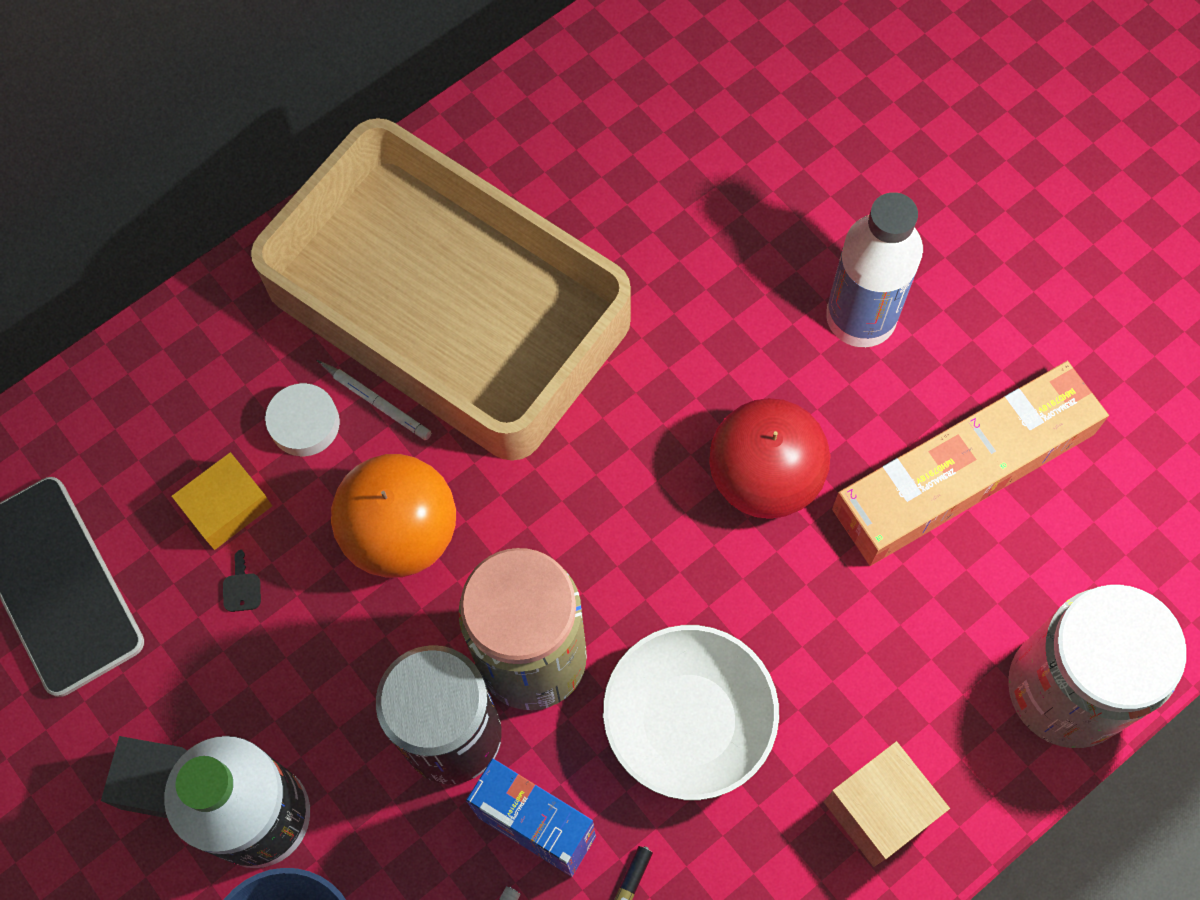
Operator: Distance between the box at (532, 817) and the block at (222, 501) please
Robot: Somewhere around 31.8cm.
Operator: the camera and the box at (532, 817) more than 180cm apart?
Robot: no
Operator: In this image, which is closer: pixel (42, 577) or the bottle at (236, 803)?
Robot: The bottle at (236, 803) is in front.
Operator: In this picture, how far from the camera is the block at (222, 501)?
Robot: It's roughly 107.1cm from the lens.
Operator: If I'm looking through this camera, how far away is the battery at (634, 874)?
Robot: 99.3cm.
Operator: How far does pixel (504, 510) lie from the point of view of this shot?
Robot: Depth: 109.1cm.
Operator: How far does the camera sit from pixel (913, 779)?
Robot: That's 97.0cm.
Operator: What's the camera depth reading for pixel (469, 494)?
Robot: It's about 109.6cm away.
